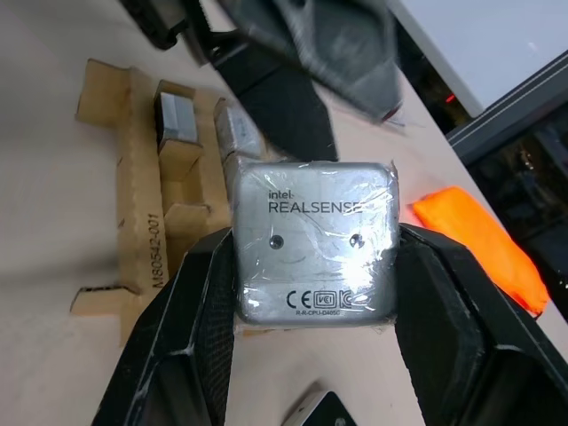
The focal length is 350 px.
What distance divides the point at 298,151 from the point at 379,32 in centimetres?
5.8

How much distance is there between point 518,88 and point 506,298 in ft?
2.804

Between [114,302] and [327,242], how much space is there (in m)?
0.134

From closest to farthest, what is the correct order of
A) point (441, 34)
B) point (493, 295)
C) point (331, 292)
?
point (493, 295)
point (331, 292)
point (441, 34)

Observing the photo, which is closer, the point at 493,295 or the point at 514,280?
the point at 493,295

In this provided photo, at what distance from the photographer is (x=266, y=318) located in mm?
89

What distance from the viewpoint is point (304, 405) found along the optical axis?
9.10 inches

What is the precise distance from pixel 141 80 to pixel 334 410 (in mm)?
252

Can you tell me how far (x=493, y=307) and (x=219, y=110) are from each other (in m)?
0.235

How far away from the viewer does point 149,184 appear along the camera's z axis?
0.207m

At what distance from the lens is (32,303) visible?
0.580 feet

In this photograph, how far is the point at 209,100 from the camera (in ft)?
0.858

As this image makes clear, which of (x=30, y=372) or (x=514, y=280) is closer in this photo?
(x=30, y=372)

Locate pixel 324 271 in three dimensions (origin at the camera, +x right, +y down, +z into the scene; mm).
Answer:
(11, 16, 89)

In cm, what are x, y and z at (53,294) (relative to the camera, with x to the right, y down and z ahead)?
(-12.1, 4.6, 18.4)

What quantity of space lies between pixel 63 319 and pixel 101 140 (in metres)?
0.124

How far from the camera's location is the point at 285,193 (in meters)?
0.091

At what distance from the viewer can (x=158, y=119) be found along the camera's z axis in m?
0.227

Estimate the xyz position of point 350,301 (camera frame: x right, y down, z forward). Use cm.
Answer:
(1.8, 2.3, 8.9)

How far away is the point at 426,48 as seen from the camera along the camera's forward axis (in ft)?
2.925

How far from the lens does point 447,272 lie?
7.1 cm

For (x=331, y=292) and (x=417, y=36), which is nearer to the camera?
(x=331, y=292)

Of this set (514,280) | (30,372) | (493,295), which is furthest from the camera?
(514,280)
